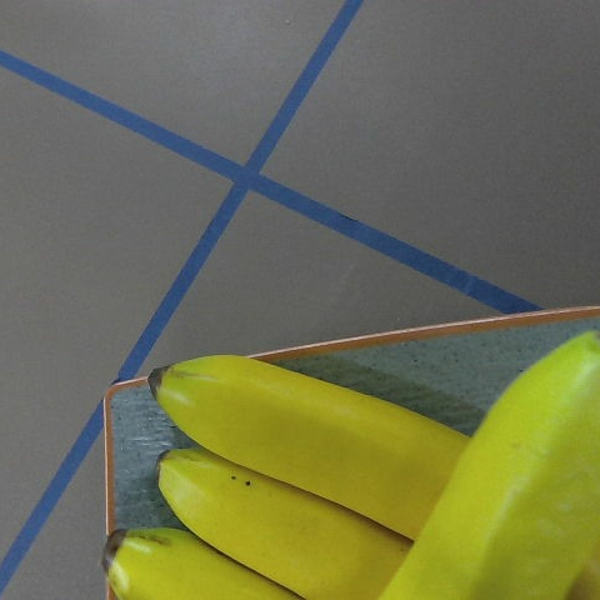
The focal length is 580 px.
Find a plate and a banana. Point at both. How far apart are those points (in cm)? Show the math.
Plate: pixel (445, 371), depth ~ 22.4 cm
Banana: pixel (310, 544), depth ~ 19.4 cm
Difference across the image ~ 7.6 cm
Depth difference = 22.4 - 19.4 = 3.0 cm
Straight-line distance = sqrt(difference across the image**2 + depth difference**2) = sqrt(7.6**2 + 3.0**2) = 8.2 cm
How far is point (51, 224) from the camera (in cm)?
36.2
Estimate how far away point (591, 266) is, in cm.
27.2
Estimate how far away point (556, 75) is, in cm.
29.9
